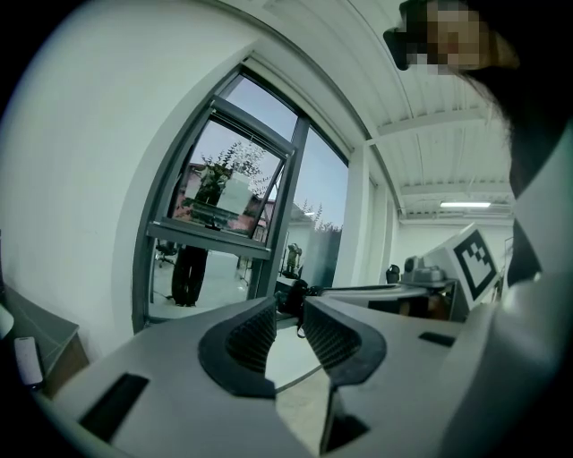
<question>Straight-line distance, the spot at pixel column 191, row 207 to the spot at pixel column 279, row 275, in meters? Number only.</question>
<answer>0.809</answer>
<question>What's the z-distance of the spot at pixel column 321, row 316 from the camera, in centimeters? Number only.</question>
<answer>8.8</answer>
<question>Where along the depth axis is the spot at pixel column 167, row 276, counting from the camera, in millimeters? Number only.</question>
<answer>641</answer>
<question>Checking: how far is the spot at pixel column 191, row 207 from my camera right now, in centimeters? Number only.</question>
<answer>65.8</answer>
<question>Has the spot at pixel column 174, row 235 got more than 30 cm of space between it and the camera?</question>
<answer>Yes</answer>
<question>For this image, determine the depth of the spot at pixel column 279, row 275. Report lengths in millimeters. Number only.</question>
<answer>1072</answer>
